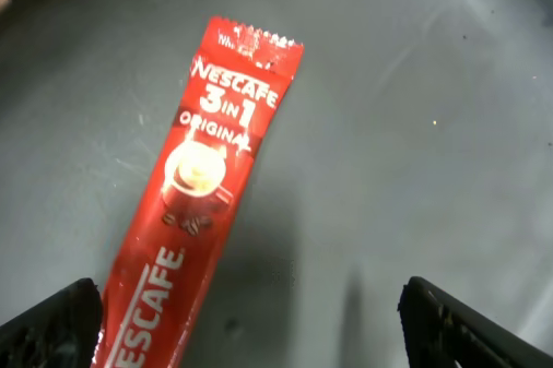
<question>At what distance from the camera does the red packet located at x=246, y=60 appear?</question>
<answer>about 4.9 inches</answer>
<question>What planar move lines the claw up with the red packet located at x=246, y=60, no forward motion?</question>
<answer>0.1 inches to the left; 2.1 inches up</answer>
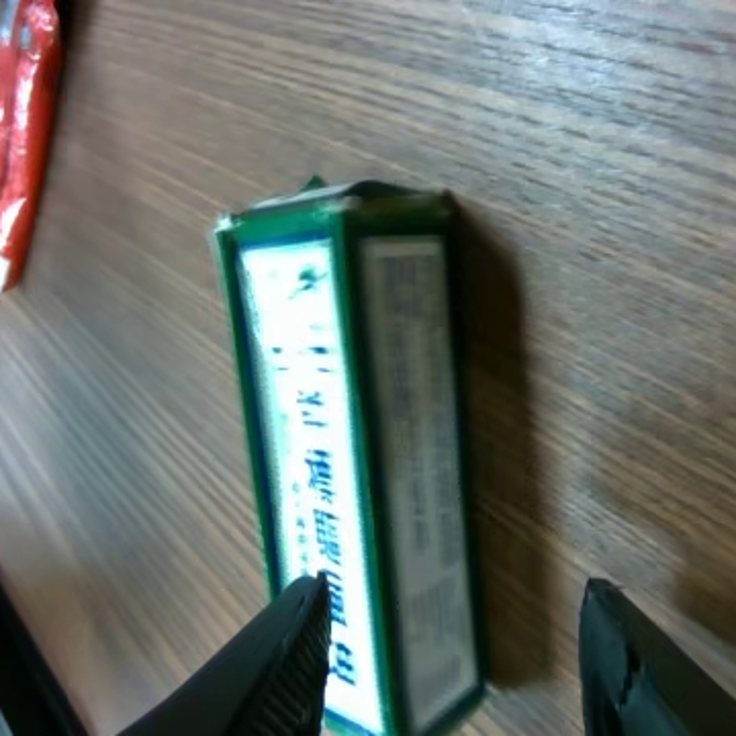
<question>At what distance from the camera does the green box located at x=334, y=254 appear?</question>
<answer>about 3.8 inches</answer>
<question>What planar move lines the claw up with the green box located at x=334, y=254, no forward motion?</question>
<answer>0.7 inches to the left; 1.8 inches up</answer>
